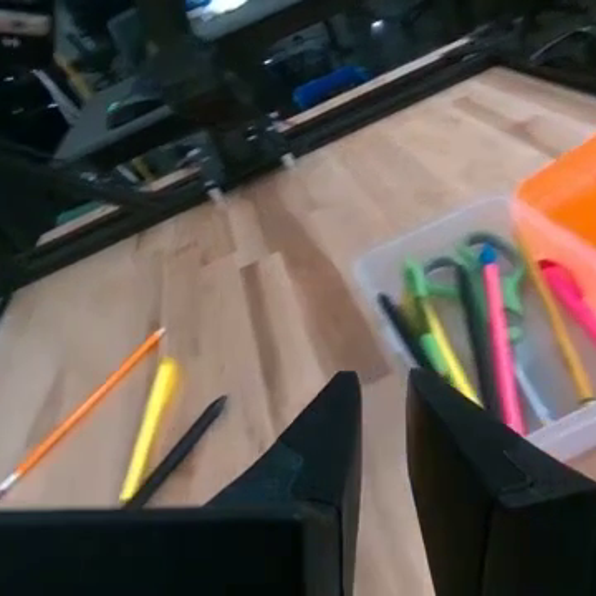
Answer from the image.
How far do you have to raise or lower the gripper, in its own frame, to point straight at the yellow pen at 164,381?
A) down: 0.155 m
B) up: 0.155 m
A
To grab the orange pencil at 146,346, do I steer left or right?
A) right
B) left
B
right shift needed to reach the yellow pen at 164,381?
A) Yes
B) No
B
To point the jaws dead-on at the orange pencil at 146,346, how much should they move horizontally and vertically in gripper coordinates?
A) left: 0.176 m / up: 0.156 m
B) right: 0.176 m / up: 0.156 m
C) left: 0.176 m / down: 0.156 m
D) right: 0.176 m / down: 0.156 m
C
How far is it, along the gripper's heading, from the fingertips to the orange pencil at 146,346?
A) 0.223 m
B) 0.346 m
B
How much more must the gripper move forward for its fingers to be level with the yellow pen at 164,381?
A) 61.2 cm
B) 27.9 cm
B
